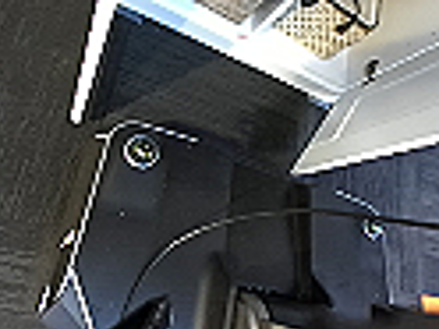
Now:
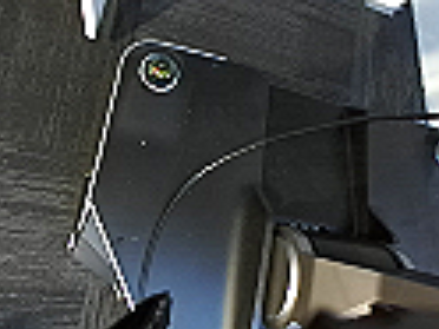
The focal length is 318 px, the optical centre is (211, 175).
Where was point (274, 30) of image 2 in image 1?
[231, 116]
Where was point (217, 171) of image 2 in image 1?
[187, 240]
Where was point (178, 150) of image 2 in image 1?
[154, 220]
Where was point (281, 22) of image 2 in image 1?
[237, 110]
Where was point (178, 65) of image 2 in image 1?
[158, 145]
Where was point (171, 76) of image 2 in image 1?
[152, 155]
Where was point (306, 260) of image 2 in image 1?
[266, 321]
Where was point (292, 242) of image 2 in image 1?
[253, 305]
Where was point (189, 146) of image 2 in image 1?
[163, 217]
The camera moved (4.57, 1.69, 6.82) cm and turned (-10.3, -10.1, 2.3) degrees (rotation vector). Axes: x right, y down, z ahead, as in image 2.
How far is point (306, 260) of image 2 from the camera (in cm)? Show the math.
In image 1: (266, 321)
Lens distortion: small
Corrected for the turn = (266, 321) rotated by (10.3, 10.1, -2.3) degrees = (325, 258)
Parallax in x = 325 - 306 = 19 px
Pixels from centre = 325 - 211 = 114 px
Depth = (focal length * move right - pixels from centre * move ahead) / parallax = (318 * 4.57 - 114 * 6.82) / 19 = (1453.26 - 777.48) / 19 = 675.78 / 19 = 35.6 cm
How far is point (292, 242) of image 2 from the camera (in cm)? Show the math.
In image 1: (253, 305)
Lens distortion: small
Corrected for the turn = (253, 305) rotated by (10.3, 10.1, -2.3) degrees = (312, 243)
Parallax in x = 312 - 292 = 20 px
Pixels from centre = 312 - 211 = 101 px
Depth = (focal length * move right - pixels from centre * move ahead) / parallax = (318 * 4.57 - 101 * 6.82) / 20 = (1453.26 - 688.82) / 20 = 764.44 / 20 = 38.2 cm
